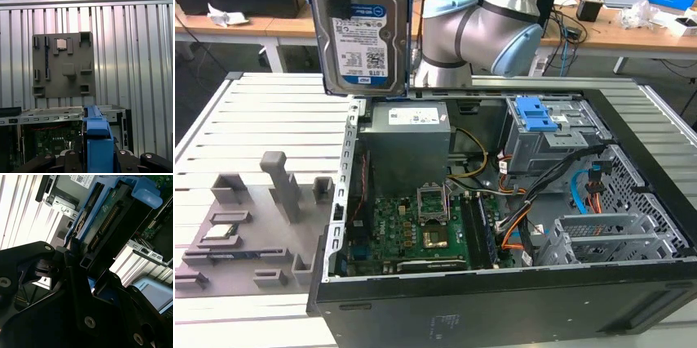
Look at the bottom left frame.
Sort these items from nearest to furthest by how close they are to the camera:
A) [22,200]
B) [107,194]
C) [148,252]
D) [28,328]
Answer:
[28,328] < [107,194] < [148,252] < [22,200]

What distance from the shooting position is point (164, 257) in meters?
0.38

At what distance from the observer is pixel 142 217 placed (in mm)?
100

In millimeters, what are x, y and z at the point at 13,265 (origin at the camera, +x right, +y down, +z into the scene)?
(-40, 3, 77)

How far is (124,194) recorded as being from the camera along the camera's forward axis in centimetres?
9.7

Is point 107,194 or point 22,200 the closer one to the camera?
point 107,194

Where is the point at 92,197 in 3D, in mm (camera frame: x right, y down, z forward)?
(7, -79, 176)

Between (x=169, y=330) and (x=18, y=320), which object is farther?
(x=169, y=330)

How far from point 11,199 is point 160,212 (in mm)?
429

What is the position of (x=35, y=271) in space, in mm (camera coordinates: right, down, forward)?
(-37, 7, 104)

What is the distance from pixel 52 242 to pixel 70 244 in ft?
1.23

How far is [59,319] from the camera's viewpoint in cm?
6.6

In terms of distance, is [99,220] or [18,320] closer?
[18,320]

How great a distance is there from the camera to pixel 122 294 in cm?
9.9

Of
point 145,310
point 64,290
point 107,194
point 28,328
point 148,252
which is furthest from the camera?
point 148,252

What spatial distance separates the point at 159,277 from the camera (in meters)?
0.61

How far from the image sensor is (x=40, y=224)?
46.9 centimetres

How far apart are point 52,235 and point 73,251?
1.273 feet

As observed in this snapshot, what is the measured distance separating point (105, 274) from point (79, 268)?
3.5 cm

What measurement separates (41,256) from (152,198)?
0.08m

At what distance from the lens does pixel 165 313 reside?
1868 mm

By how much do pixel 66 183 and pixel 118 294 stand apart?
0.24m

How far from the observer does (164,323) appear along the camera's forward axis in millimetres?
96
